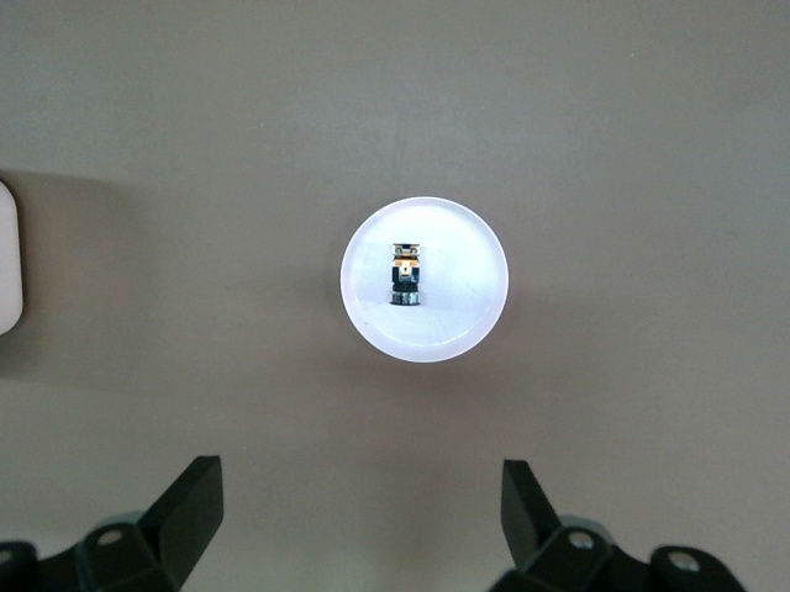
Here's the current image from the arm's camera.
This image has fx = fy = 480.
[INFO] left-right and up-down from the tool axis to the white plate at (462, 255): right by 9 cm and up by 6 cm
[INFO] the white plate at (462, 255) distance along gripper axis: 38 cm
